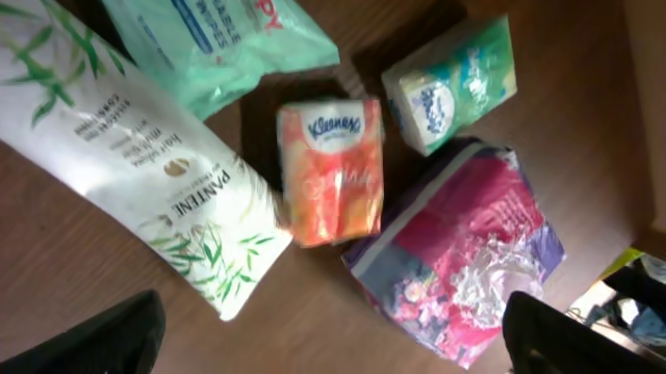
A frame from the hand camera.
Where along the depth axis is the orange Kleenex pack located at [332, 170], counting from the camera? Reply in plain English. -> Looks like 176 mm.
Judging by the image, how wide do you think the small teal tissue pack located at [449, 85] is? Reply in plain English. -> 76 mm or so.
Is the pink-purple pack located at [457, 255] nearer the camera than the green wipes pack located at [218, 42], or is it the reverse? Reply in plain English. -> The green wipes pack is nearer the lens.
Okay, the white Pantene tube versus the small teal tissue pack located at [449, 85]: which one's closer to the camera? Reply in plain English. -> That's the white Pantene tube.
